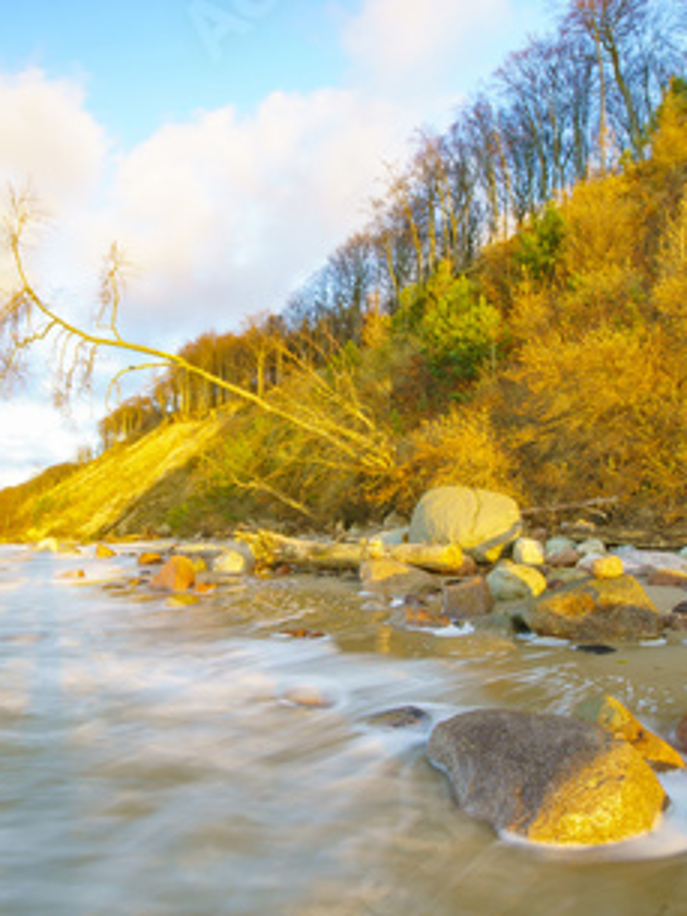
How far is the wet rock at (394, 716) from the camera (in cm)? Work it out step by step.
Endpoints: (369, 723), (427, 711)
Real span ~ 30.3 cm
Apparent span = sqrt((427 - 369)**2 + (723 - 711)**2) = 59 px
Focal length ~ 670 px
Depth = focal length * real span / apparent span = 670 * 30.3 / 59 = 344.1 cm
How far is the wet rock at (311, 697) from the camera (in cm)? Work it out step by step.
Endpoints: (282, 693), (335, 701)
Real span ~ 32.2 cm
Apparent span = sqrt((335 - 282)**2 + (701 - 693)**2) = 54 px
Depth = focal length * real span / apparent span = 670 * 32.2 / 54 = 399.5 cm
